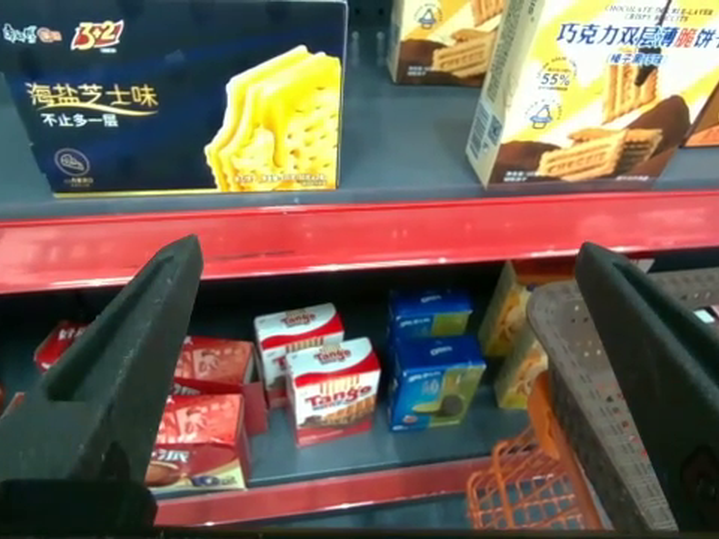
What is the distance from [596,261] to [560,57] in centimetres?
18.0

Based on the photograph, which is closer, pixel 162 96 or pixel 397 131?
pixel 162 96

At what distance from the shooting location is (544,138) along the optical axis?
0.928 ft

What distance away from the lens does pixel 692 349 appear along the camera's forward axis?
0.285ft

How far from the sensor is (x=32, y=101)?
238 mm

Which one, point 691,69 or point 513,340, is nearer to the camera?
point 691,69

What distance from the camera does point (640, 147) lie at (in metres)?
0.296

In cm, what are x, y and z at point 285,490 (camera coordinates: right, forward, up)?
(-9.3, 61.1, -27.7)

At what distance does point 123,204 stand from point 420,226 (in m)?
0.176

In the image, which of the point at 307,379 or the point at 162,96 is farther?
the point at 307,379

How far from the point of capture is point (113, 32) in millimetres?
221

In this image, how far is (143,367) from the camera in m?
0.086

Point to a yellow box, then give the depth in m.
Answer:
(599, 83), 0.260 m

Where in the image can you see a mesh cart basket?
(605, 393)

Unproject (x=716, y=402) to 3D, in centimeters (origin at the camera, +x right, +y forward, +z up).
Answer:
(5.5, 7.5, -2.1)

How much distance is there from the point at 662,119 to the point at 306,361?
1.354 feet

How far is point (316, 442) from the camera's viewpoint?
638 mm

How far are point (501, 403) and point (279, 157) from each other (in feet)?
1.795

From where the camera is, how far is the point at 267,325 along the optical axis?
58.5 cm

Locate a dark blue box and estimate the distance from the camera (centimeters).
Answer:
(165, 90), 24.3 centimeters
